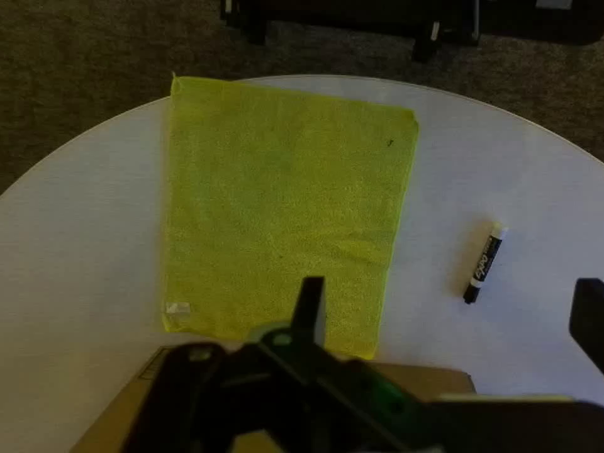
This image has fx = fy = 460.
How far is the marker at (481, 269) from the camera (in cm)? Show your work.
Physical size ≈ 11.8 cm
Edges: (466, 303), (500, 228)
Size in pixels = √((500 - 466)² + (303 - 228)²) = 82 px
Depth = focal length · physical size / size in pixels = 460 · 11.8 / 82 = 66.2 cm
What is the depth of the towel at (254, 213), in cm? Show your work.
Physical size ≈ 32.1 cm
Edges: (165, 200), (395, 234)
Size in pixels = √((395 - 165)² + (234 - 200)²) = 232 px
Depth = focal length · physical size / size in pixels = 460 · 32.1 / 232 = 63.6 cm
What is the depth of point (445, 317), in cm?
67.5
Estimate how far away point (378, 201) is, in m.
0.625
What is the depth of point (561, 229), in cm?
62.3
